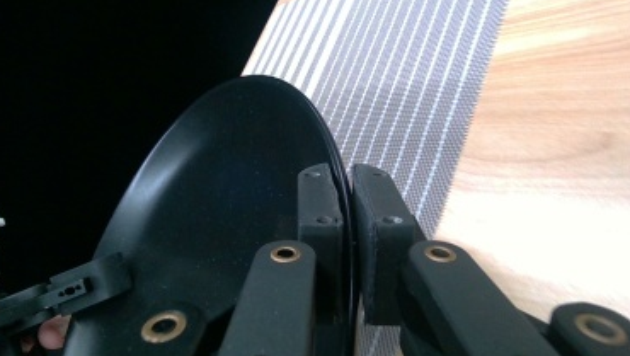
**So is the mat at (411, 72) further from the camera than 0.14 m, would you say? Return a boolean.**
True

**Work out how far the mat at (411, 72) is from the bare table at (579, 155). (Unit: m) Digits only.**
0.121

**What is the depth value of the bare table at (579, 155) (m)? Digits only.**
0.159

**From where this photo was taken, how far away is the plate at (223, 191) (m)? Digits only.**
0.191

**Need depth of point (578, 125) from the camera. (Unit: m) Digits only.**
0.165

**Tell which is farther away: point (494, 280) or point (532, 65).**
point (532, 65)

